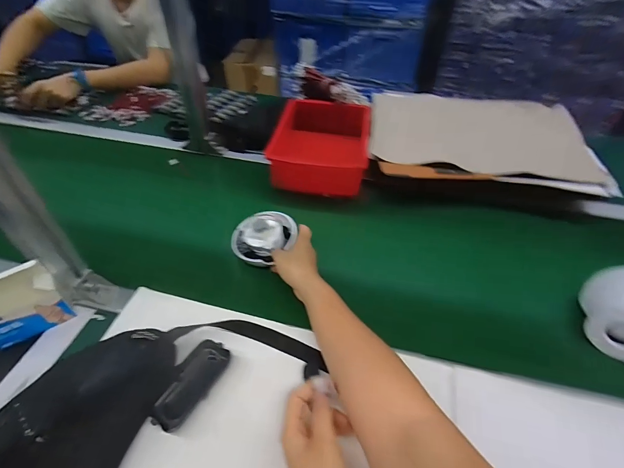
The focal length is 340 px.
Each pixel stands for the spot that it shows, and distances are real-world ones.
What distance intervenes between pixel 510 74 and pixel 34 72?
6.933 ft

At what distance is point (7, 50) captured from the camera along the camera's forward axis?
3.296 feet

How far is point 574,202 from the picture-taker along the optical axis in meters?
0.749

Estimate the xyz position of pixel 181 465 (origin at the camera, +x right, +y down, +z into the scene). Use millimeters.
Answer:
(-147, 262, 379)

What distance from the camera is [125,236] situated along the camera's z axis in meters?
0.637

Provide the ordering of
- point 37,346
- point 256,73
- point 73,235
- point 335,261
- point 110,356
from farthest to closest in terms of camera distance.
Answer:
1. point 256,73
2. point 335,261
3. point 73,235
4. point 37,346
5. point 110,356

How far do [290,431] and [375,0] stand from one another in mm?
1942

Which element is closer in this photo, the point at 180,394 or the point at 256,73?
the point at 180,394

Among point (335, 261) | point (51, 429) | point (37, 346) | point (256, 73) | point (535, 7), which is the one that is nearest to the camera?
point (51, 429)

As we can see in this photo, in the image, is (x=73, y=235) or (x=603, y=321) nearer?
(x=603, y=321)

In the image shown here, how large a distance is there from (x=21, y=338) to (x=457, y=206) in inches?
32.92

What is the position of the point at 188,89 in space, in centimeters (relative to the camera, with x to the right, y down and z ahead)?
(-26.6, -31.2, 72.3)

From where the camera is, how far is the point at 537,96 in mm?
2025

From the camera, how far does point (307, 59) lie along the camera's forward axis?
1.978m

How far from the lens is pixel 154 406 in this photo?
411 mm

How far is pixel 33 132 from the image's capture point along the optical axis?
1.486ft

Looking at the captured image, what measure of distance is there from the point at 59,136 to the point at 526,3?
78.82 inches

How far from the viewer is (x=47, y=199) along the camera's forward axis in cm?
49.7

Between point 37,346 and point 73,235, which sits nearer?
point 37,346

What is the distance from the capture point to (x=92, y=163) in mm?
555

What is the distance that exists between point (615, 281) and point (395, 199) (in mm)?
443

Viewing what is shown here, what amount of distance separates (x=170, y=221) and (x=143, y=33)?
3.040 ft

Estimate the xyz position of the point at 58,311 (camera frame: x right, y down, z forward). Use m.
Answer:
(-0.362, 0.110, 0.478)
